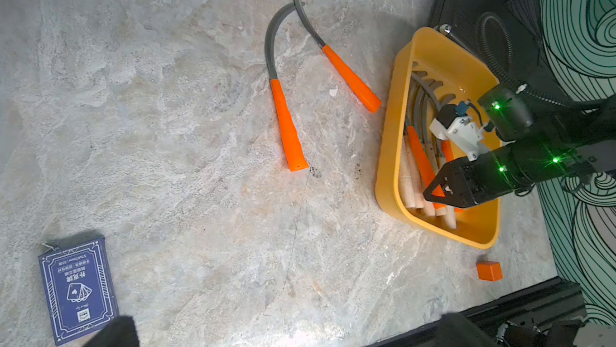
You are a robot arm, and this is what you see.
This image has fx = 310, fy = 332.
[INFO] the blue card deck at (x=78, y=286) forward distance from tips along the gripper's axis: 17.4 centimetres.
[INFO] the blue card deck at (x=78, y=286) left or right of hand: Left.
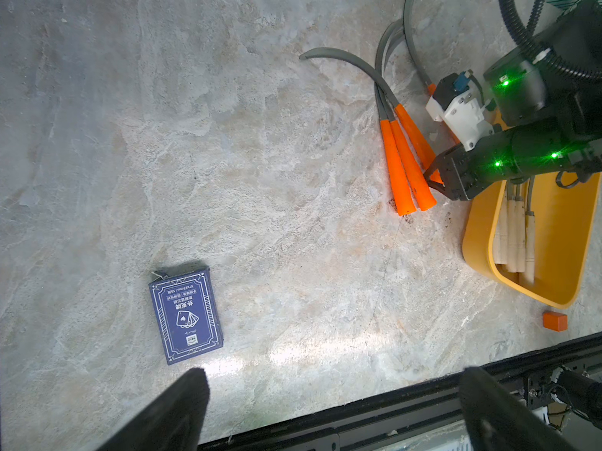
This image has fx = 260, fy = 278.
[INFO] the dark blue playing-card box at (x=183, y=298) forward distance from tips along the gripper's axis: 16.9 centimetres.
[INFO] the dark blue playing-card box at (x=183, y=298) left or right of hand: Left.
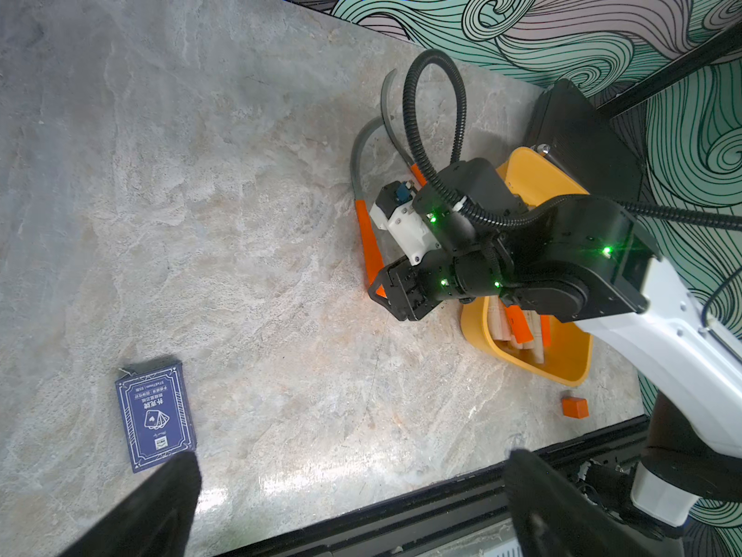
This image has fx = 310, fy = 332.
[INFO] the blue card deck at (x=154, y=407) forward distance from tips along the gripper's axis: 18.0 centimetres.
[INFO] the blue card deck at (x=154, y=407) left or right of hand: Left.
